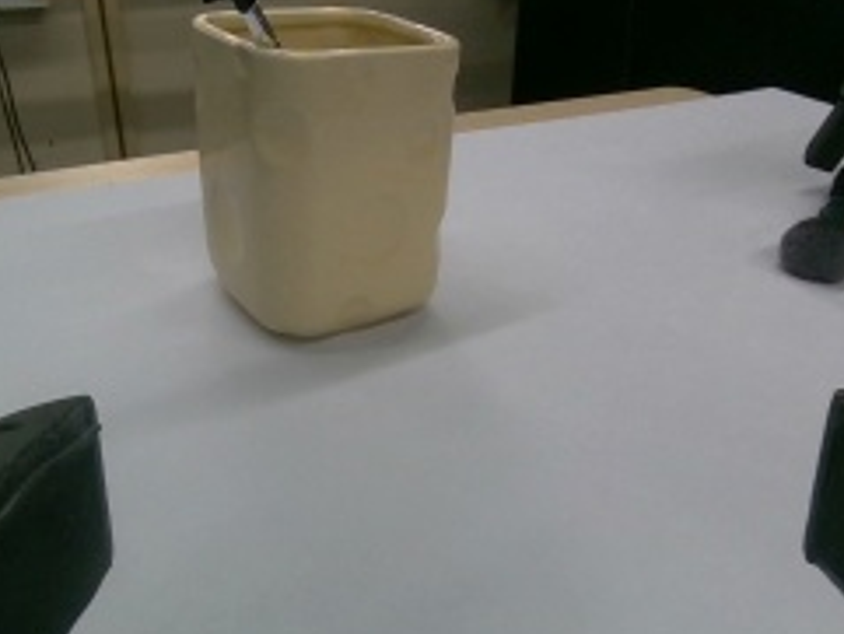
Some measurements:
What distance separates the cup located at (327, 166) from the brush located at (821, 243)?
They're about 0.252 m apart.

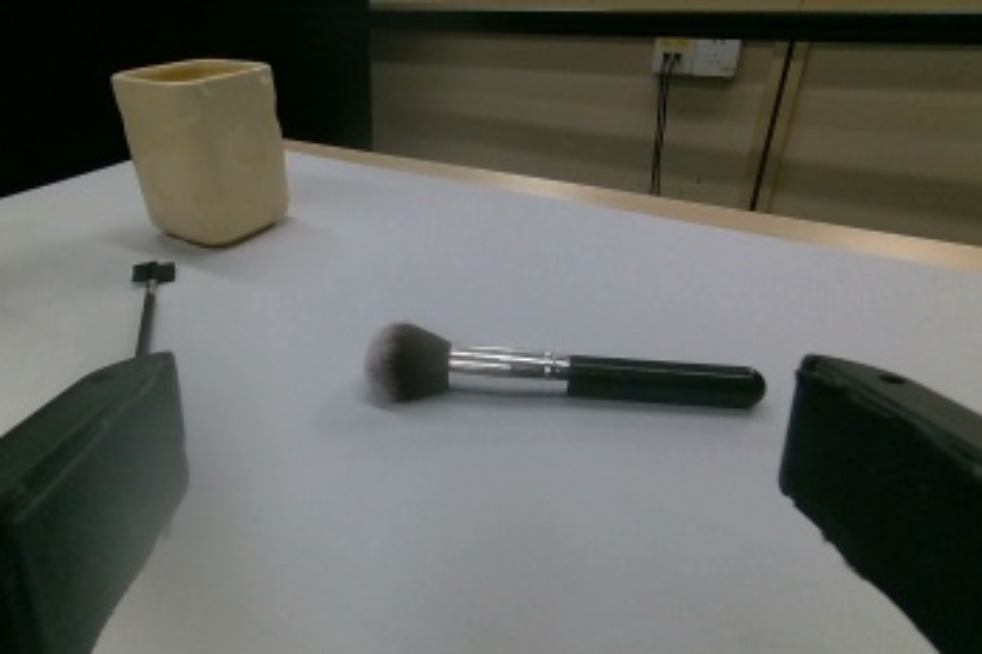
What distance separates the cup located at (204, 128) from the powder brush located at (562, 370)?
They're about 0.266 m apart.

